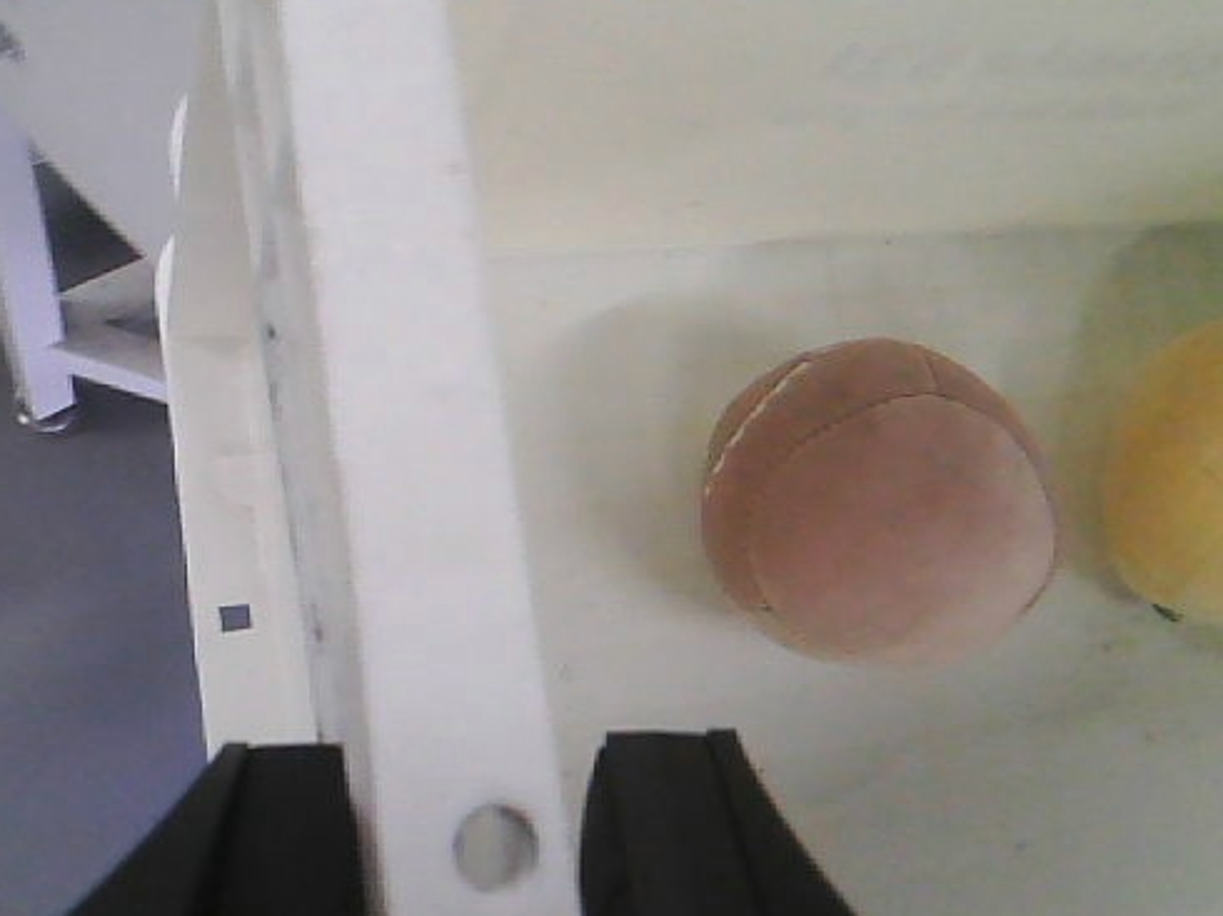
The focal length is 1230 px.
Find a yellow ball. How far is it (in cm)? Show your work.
Position in the image: (1201, 495)
Edges: (1204, 328), (1204, 620)
Size in the image = 620 - 328 = 292 px
Real size ≈ 8.2 cm
Distance from the camera = focal length · real size / size in the image = 1230 · 8.2 / 292 = 34.5 cm
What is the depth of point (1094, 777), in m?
0.351
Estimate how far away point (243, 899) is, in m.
0.087
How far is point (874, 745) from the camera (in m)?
0.340
